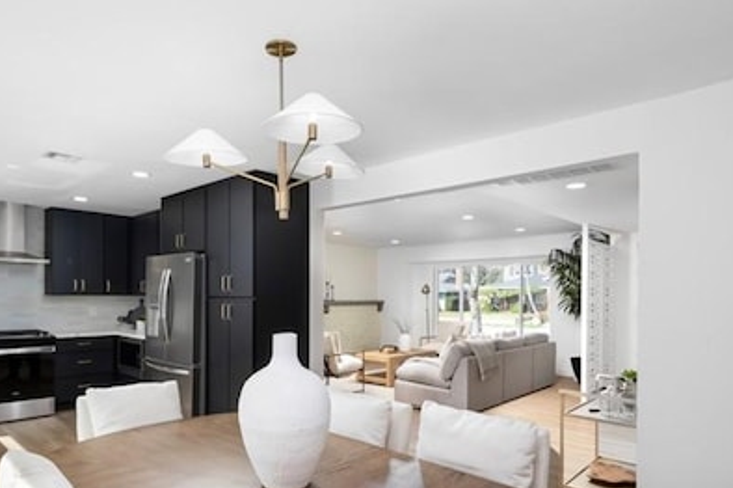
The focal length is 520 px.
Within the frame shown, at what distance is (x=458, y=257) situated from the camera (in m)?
9.83

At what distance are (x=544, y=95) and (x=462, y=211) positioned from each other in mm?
3887

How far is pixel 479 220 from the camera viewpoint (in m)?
7.32

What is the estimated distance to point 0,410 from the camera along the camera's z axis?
4596mm

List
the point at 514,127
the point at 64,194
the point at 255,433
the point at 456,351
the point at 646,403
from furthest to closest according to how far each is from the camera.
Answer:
the point at 456,351, the point at 64,194, the point at 514,127, the point at 646,403, the point at 255,433

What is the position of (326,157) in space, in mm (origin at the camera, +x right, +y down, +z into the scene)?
(-175, -343, 2188)

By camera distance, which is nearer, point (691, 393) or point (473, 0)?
point (473, 0)

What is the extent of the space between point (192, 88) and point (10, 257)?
3.89 m

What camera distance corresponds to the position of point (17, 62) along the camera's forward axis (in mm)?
2190

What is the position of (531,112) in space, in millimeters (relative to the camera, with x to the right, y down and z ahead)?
(849, -667, 2926)

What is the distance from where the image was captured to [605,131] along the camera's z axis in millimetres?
2938

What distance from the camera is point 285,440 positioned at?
1416mm

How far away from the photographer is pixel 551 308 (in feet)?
29.3

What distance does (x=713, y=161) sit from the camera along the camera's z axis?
261 centimetres

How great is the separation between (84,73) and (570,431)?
5098 mm

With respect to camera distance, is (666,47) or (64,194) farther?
(64,194)

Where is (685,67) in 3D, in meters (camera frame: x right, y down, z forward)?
(1.33, -0.72, 2.44)

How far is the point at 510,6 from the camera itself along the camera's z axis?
1920 mm

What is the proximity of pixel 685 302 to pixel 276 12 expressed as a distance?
2.26 meters

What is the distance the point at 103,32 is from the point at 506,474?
217 cm

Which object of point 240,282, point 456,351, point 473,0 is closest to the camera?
point 473,0

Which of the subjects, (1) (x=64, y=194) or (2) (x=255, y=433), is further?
(1) (x=64, y=194)

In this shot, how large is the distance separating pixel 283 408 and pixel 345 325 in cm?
879
